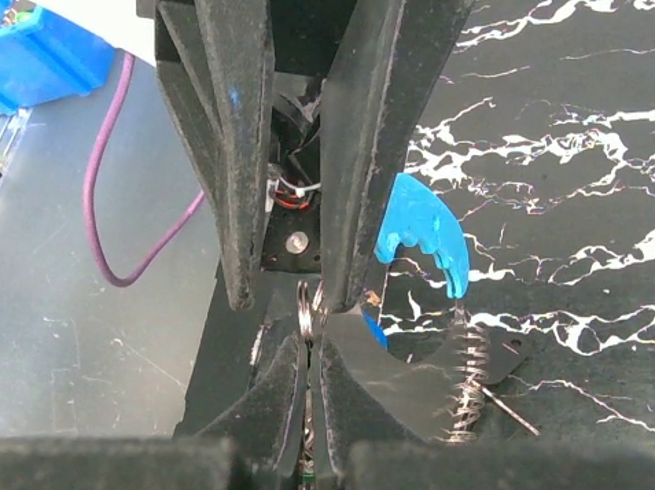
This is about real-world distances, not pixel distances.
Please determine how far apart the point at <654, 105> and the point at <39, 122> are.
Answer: 69.1 cm
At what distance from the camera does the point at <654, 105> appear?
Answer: 38.8 cm
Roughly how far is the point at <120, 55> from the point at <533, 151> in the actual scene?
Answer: 54.0 cm
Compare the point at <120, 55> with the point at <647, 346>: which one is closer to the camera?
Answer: the point at <647, 346>
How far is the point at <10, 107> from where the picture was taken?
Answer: 73.3 cm
